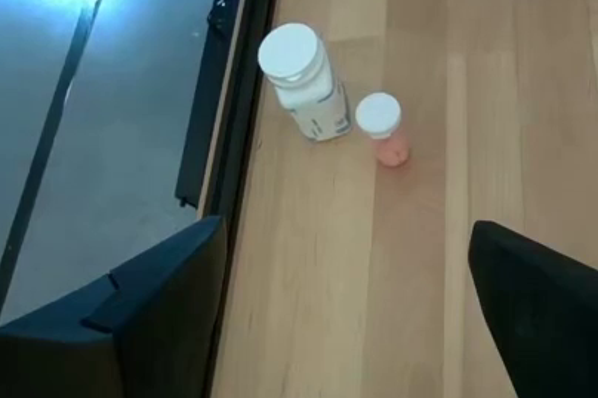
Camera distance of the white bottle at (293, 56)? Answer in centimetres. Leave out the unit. 28.9
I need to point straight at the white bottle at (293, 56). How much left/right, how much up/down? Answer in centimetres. 1.8 to the left, 1.4 up
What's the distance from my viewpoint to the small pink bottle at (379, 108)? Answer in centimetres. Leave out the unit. 28.2
